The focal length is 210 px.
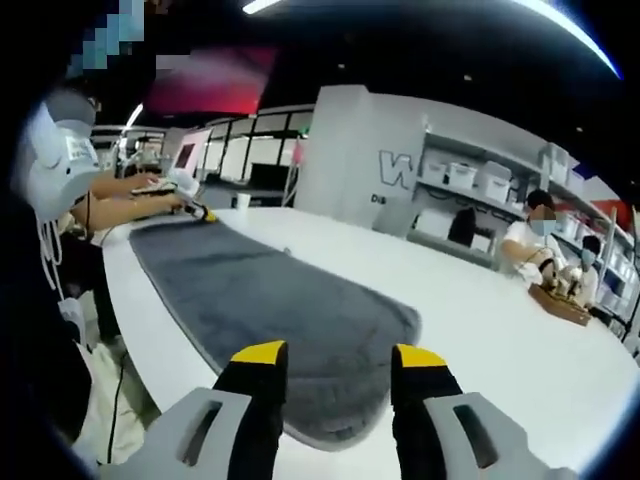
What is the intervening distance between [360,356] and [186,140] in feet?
3.556

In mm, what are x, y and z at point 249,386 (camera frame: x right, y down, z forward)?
(-32, 53, 66)

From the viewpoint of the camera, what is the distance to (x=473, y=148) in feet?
5.711

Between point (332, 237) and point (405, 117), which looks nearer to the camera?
point (332, 237)

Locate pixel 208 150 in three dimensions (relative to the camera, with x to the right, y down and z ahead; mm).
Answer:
(-3568, -2897, 4974)

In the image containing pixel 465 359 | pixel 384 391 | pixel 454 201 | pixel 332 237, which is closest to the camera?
pixel 384 391

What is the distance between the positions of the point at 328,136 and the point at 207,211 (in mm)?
2679

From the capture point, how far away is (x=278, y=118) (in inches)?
151.85

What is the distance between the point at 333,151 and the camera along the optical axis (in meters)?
2.824

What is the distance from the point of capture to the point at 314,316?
0.307m

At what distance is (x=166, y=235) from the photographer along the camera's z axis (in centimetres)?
46.8

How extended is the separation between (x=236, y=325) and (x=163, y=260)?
25.5 centimetres

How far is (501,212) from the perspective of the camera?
80.98 inches

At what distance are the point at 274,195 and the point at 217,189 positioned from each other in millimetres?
870

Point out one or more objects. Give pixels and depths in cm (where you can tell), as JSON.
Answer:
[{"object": "grey towel", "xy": [270, 300], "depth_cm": 32.3}, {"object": "white table", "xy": [519, 351]}]

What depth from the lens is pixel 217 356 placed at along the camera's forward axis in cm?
18.7

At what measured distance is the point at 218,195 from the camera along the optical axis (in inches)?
90.93

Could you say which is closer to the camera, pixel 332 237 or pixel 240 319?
pixel 240 319
